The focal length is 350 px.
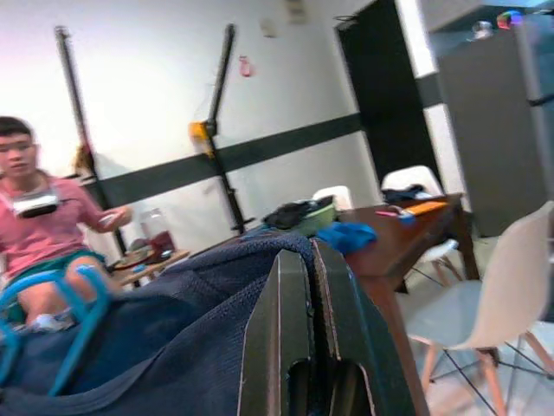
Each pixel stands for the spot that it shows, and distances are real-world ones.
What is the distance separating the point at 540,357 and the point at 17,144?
1.910 meters

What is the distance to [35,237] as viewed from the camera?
1.248 meters

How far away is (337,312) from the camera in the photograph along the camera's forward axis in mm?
75

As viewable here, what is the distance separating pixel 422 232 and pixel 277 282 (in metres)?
0.975

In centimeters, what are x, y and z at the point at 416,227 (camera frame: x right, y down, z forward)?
(40.7, 7.2, 102.6)

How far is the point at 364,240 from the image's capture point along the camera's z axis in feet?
3.343

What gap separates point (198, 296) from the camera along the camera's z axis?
13.3 centimetres

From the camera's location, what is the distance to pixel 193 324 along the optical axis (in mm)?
125

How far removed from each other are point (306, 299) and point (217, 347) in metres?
0.058

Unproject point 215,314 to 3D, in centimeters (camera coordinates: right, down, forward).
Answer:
(-2.1, 3.8, 11.7)

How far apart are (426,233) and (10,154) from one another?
1375mm

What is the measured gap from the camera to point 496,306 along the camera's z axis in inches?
33.26

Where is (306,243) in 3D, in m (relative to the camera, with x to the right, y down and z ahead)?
(0.009, 0.012, 0.106)

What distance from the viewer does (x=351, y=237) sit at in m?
1.003

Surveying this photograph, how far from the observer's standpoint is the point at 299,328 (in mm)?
73

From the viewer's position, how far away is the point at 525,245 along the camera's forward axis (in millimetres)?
874

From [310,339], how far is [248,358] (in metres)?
0.015
